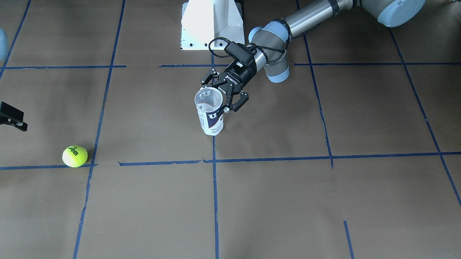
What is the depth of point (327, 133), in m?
0.894
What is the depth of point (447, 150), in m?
0.887
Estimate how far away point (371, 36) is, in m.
1.100
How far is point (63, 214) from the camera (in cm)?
74.7
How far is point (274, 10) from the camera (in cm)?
113.3
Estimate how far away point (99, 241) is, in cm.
72.1
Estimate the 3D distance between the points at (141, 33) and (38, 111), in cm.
48.9
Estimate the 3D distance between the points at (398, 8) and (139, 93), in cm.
86.7
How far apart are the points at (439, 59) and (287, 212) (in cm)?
95.4
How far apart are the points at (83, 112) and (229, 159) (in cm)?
55.0
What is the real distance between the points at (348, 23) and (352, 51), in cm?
15.8
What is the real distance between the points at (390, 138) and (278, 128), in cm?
40.6
